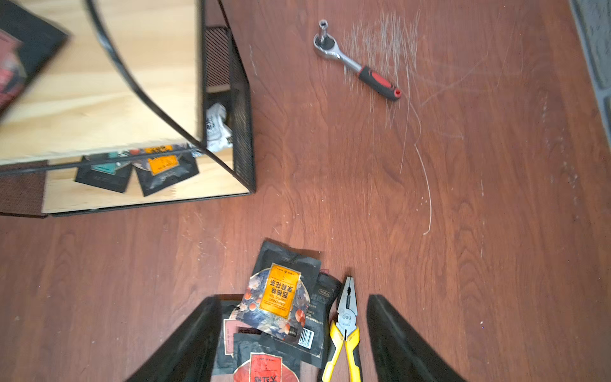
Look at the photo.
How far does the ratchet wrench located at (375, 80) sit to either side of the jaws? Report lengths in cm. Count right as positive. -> +11.1
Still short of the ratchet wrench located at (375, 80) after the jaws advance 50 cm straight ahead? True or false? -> false
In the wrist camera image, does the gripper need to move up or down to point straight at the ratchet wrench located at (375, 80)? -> up
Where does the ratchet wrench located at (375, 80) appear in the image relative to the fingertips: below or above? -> above
